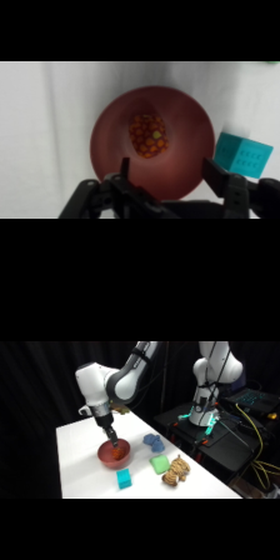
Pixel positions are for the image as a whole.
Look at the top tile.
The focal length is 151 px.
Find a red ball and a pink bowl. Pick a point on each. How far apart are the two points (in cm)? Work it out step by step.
Red ball: pixel (149, 135), depth: about 24.1 cm
Pink bowl: pixel (113, 125), depth: about 23.8 cm
Difference across the image: about 5.9 cm
Depth difference = 24.1 - 23.8 = 0.3 cm
Distance = sqrt(difference across the image^2 + depth difference^2) = sqrt(5.9^2 + 0.3^2) = 5.9 cm
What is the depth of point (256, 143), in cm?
22.7
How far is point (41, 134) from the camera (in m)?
0.25
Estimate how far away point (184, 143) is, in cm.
25.7
